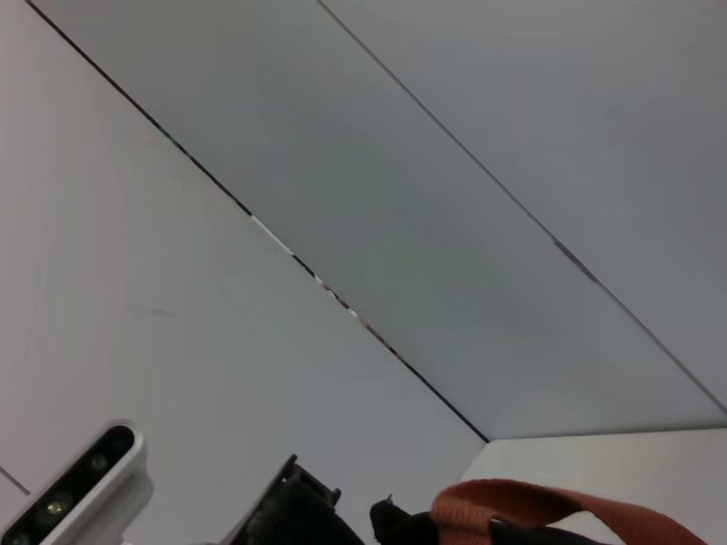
the spot at pixel (508, 133) depth (mm)	548
the spot at pixel (409, 131) distance to camera (mm)	627
Euclidean the spot at pixel (539, 294)–the spot at pixel (654, 340) (mm)	118
the spot at pixel (654, 340) range from camera (mm)	570
foreground pick, the spot at pixel (141, 211) vs the spot at pixel (667, 387)	spot at pixel (667, 387)
the spot at pixel (539, 294) camera range (mm)	655
Euclidean distance the spot at pixel (141, 211) to the spot at pixel (15, 459) (mm)	331
